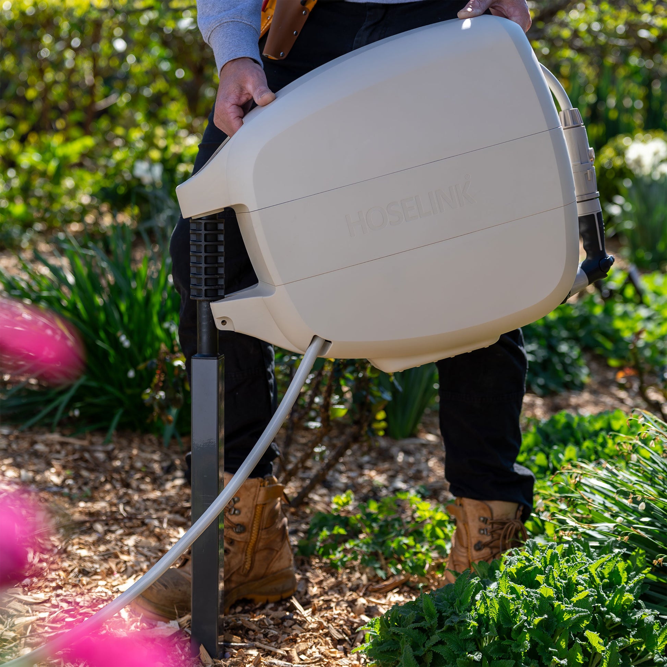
ok so the boot sole at (242, 592) and the metal mounting post at (207, 427), which one is further away from the camera in this shot boot sole
How much is the width of the hose reel casing at (400, 199)? (in m) A rough figure will do. Leave out the unit. 0.5
Out of the tan work boot at (241, 556) and the hose reel casing at (400, 199), which is closer in? hose reel casing
How far does the camera sit from the green leafy plant at (381, 535)? (in m) A rough figure will do. Leave out the unit. 1.9
How far from the camera would you say the black rubber grip on post at (207, 257) is? (in m) A rough figure will do. Leave out the unit. 1.4
Quick question, how long is the black rubber grip on post at (207, 257)? (in m) A rough figure will do. Leave out the unit. 0.1
